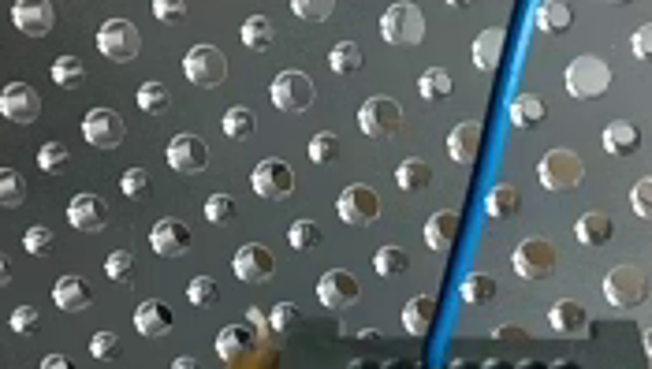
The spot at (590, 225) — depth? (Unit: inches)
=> 9.2 inches
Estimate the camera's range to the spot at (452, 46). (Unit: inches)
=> 9.1 inches
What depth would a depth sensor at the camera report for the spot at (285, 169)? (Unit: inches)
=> 9.8 inches
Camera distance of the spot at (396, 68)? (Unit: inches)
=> 9.3 inches
